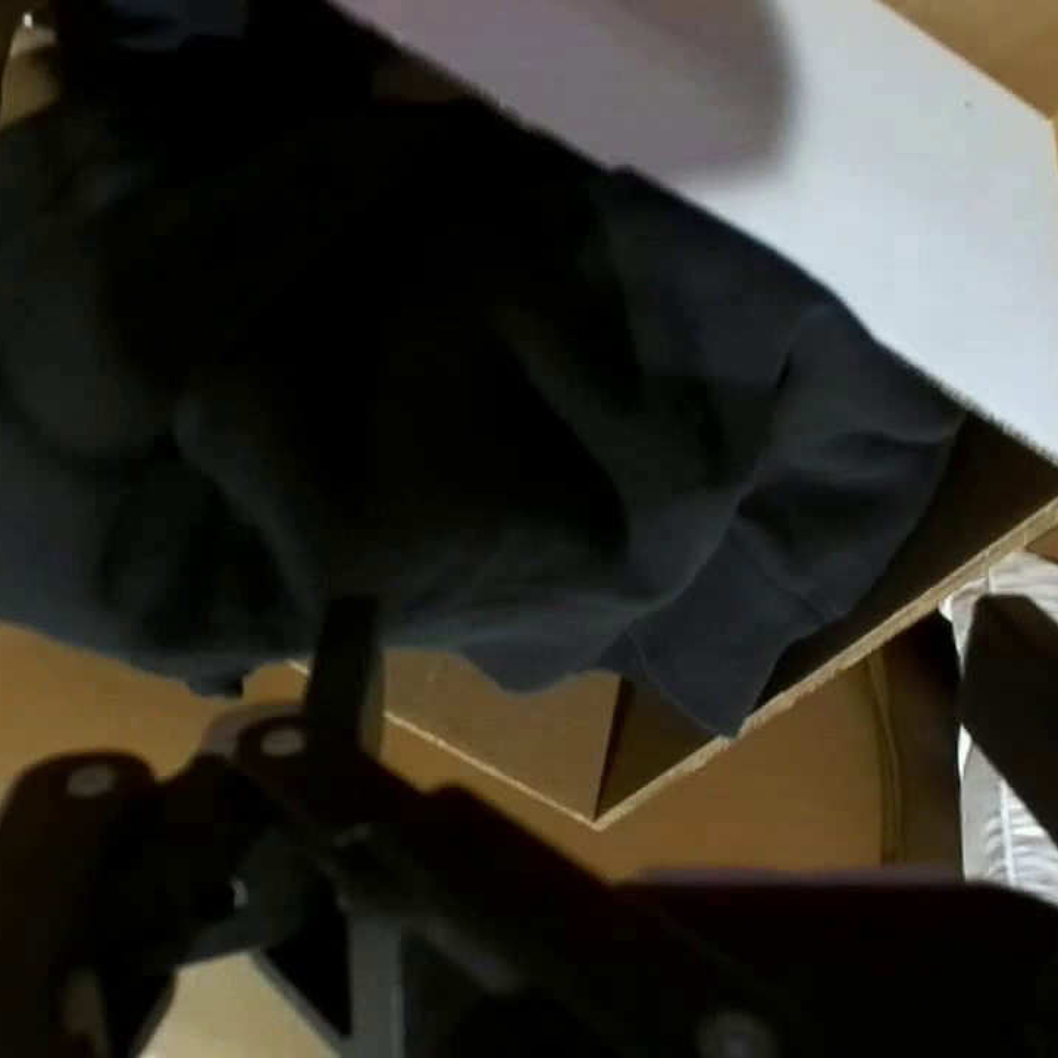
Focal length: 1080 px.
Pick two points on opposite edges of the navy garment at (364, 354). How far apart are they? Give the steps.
Physical size ≈ 16.5 cm
Endpoints: (262, 663), (448, 105)
Size in the image = √((448 - 262)² + (663 - 105)²) = 588 px
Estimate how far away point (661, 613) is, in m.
0.397
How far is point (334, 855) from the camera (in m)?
0.097
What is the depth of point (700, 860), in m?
0.670
